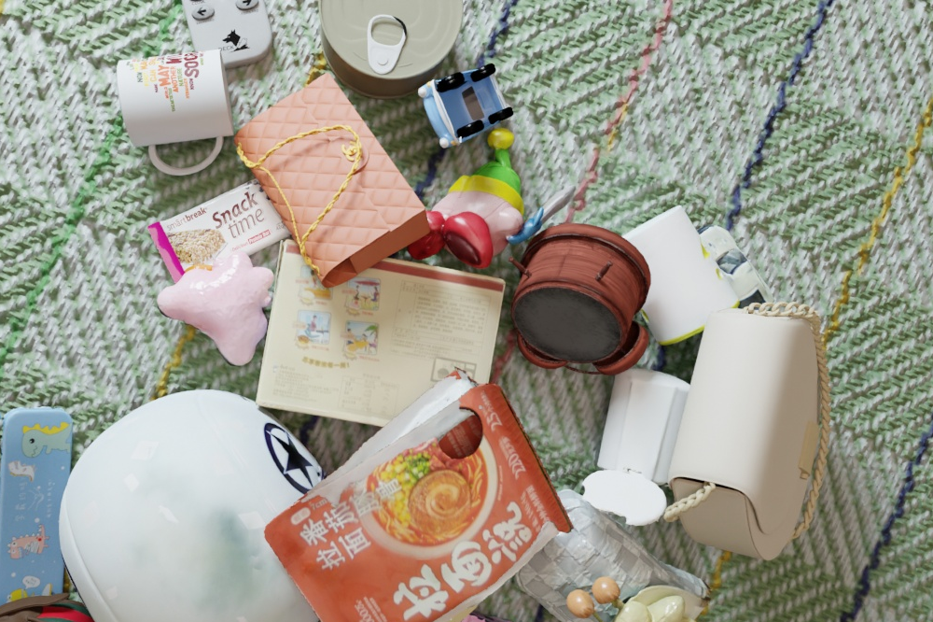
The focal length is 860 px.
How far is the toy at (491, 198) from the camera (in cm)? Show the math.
Edge pixels: (513, 135), (409, 254)
Physical size ≈ 14.5 cm
Size in the image = √((513 − 409)² + (254 − 135)²) = 158 px
Distance from the camera = focal length × physical size ÷ size in the image = 860 × 14.5 ÷ 158 = 78.9 cm
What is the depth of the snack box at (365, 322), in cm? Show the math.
Edge pixels: (269, 323), (493, 359)
Physical size ≈ 21.1 cm
Size in the image = √((493 − 269)² + (359 − 323)²) = 227 px
Distance from the camera = focal length × physical size ÷ size in the image = 860 × 21.1 ÷ 227 = 79.9 cm
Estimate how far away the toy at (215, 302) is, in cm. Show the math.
Edge pixels: (160, 291), (251, 359)
Physical size ≈ 10.4 cm
Size in the image = √((251 − 160)² + (359 − 291)²) = 114 px
Distance from the camera = focal length × physical size ÷ size in the image = 860 × 10.4 ÷ 114 = 78.5 cm
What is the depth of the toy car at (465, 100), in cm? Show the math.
Edge pixels: (428, 118), (499, 90)
Physical size ≈ 6.9 cm
Size in the image = √((499 − 428)² + (118 − 90)²) = 76 px
Distance from the camera = focal length × physical size ÷ size in the image = 860 × 6.9 ÷ 76 = 78.1 cm
